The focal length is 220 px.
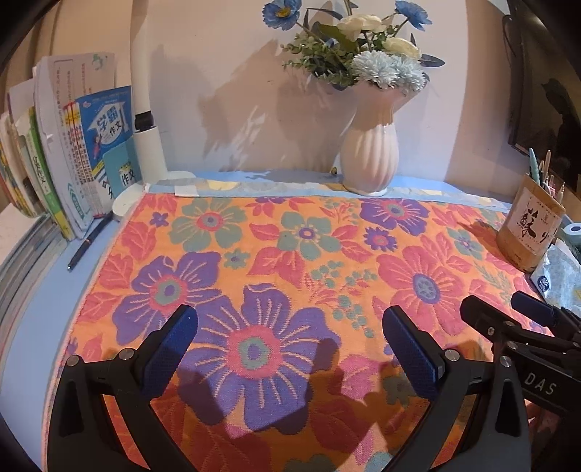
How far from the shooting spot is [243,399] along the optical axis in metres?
0.110

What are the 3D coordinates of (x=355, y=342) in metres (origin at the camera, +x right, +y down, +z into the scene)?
(0.048, 0.071, 0.143)

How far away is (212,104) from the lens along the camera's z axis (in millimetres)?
320

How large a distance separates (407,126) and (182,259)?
0.436 metres

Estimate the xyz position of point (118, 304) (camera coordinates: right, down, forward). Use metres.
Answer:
(-0.153, 0.056, 0.152)

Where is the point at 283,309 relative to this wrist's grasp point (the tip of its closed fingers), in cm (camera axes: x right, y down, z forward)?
(-0.3, 1.6, 3.5)

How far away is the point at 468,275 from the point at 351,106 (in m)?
0.324

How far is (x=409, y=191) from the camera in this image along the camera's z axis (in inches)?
13.53

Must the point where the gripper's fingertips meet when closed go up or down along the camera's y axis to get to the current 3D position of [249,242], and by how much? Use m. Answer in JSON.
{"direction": "up", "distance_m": 0.034}

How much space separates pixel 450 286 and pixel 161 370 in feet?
0.785

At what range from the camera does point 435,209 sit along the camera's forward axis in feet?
0.945

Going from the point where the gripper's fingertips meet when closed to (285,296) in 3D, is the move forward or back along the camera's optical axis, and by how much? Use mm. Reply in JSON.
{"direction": "forward", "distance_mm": 45}

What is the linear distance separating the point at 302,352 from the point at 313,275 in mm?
73

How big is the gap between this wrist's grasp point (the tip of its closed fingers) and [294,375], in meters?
0.051

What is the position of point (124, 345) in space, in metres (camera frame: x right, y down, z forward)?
(-0.127, 0.080, 0.125)

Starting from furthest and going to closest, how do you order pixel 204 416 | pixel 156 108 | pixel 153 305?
pixel 156 108 → pixel 153 305 → pixel 204 416

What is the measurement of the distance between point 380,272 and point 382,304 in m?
0.037

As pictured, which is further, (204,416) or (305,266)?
(305,266)

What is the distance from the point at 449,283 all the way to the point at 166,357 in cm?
23.9

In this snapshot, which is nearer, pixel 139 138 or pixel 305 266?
pixel 305 266

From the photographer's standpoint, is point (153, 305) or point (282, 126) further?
point (282, 126)

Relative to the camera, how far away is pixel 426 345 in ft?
0.228

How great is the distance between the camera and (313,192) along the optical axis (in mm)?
314

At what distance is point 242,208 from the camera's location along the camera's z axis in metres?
0.269

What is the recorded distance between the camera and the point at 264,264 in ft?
0.661

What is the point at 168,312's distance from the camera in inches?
6.13

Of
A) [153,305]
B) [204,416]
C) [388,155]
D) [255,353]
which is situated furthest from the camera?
[388,155]
